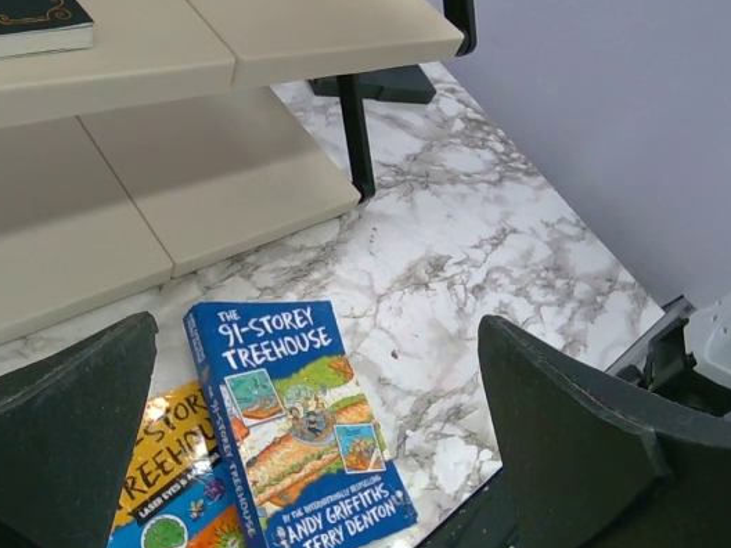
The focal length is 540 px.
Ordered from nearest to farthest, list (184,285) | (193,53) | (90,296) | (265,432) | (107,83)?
(107,83) → (193,53) → (265,432) → (90,296) → (184,285)

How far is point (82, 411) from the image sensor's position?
10.4 cm

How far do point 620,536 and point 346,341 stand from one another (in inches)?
17.41

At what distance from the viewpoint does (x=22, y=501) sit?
85mm

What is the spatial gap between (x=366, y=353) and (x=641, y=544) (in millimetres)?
448

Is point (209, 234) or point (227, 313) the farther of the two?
point (209, 234)

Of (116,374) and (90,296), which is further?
(90,296)

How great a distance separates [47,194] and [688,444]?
1.580ft

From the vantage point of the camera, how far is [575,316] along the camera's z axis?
69.3cm

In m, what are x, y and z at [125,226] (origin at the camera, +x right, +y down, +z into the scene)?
(-0.203, -0.040, 0.447)

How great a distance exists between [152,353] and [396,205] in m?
0.534

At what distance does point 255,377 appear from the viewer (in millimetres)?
398

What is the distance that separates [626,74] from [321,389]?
0.633 meters

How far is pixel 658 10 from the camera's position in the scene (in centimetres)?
70.8

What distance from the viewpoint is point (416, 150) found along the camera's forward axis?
74.5 centimetres

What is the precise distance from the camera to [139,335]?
0.134m

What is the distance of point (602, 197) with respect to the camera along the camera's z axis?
32.95 inches

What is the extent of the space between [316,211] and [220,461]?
26.8 centimetres

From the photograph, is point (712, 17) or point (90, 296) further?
point (712, 17)

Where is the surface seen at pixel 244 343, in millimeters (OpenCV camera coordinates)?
(-92, 53, 411)

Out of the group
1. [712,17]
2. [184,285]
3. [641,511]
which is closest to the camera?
[641,511]

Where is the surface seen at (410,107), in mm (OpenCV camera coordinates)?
(66, -247, 800)

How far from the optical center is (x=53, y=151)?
1.499 ft
